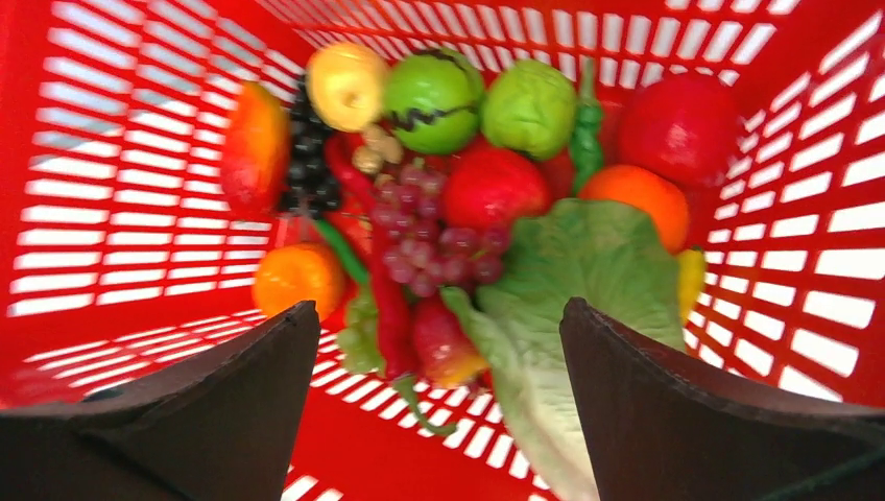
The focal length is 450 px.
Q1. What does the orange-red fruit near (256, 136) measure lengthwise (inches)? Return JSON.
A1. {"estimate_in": 4}

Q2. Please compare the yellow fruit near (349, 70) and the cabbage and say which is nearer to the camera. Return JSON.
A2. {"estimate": "cabbage"}

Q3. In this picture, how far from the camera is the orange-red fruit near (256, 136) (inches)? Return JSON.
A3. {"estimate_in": 15}

